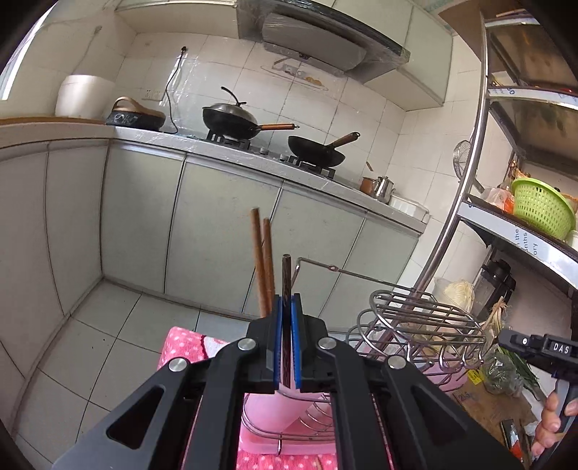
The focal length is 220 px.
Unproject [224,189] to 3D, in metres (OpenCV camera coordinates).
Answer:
(-0.240, -0.214, 0.812)

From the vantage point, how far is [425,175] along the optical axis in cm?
106.7

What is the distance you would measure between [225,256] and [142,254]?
0.400m

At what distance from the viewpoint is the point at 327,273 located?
3.394 feet

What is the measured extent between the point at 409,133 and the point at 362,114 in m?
0.361

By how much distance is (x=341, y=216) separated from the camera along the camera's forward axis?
930 millimetres

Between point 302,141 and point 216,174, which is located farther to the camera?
point 302,141

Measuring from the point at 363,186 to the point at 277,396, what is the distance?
140.1 centimetres

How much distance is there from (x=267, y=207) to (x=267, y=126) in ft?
1.291

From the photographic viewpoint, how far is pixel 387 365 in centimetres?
6.6

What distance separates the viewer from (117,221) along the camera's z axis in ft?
2.535

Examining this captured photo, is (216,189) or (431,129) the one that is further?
(431,129)

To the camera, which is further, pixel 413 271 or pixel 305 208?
pixel 413 271

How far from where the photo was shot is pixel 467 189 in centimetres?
44.0

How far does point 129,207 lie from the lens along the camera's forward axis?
763 mm

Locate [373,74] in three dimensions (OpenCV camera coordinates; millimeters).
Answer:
(537, -1059, 1004)

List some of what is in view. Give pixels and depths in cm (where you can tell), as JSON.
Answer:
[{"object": "dark chopstick", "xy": [286, 278]}, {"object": "pink utensil holder", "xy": [275, 409], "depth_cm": 15.9}]

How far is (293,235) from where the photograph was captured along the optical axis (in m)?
0.931
